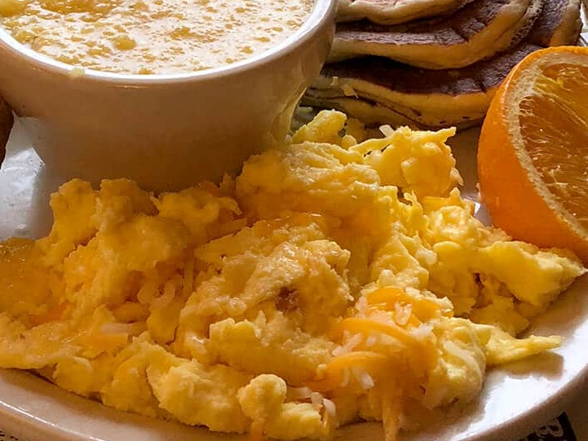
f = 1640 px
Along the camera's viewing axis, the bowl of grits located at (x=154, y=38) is 47.8 centimeters out.
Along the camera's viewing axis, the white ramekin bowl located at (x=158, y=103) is 45.2 centimeters out.
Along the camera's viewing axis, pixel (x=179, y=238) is 43.5 centimeters out.
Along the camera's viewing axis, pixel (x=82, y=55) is 47.1 centimeters out.
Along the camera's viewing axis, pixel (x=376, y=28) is 52.4 centimeters out.
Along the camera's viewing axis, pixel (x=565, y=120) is 46.6 centimeters out.
